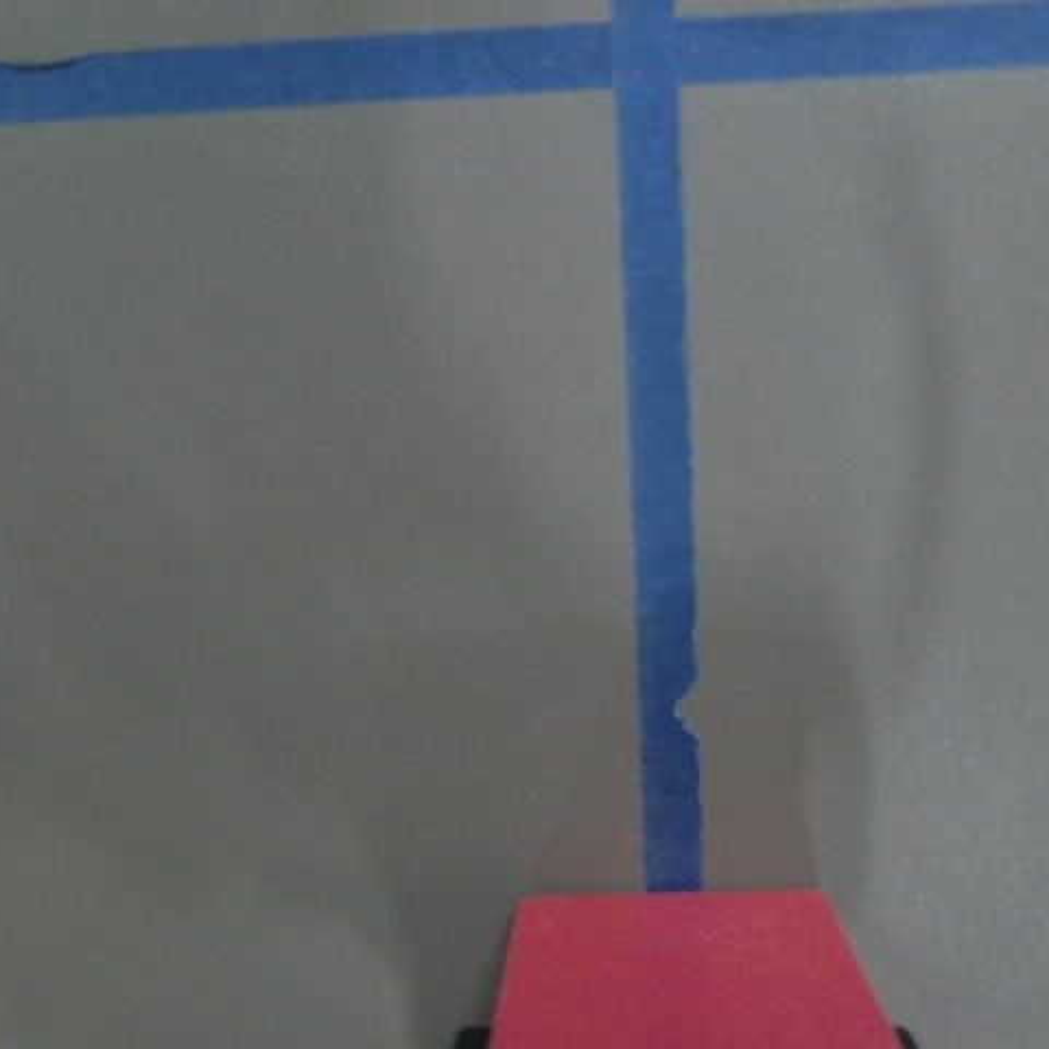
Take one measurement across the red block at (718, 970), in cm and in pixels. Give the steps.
Physical size ≈ 5.1 cm
Edges: (505, 970), (862, 970)
Size in the image = 862 - 505 = 357 px
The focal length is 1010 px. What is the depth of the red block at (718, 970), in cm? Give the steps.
Distance from the camera = focal length × physical size / size in the image = 1010 × 5.1 / 357 = 14.4 cm
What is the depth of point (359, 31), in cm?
16.0
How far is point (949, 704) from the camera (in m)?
0.17
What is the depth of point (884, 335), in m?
0.16
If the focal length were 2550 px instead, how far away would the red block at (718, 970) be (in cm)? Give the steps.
Distance from the camera = focal length × physical size / size in the image = 2550 × 5.1 / 357 = 36.4 cm
